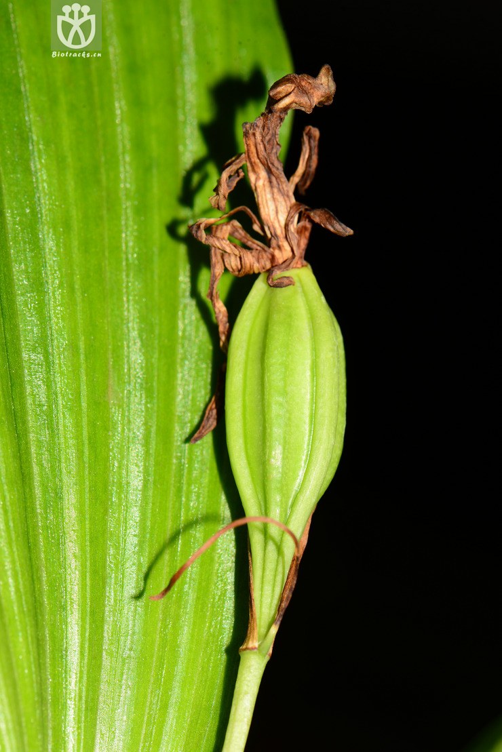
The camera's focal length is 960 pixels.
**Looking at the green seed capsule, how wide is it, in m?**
0.011

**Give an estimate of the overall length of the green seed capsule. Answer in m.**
0.035

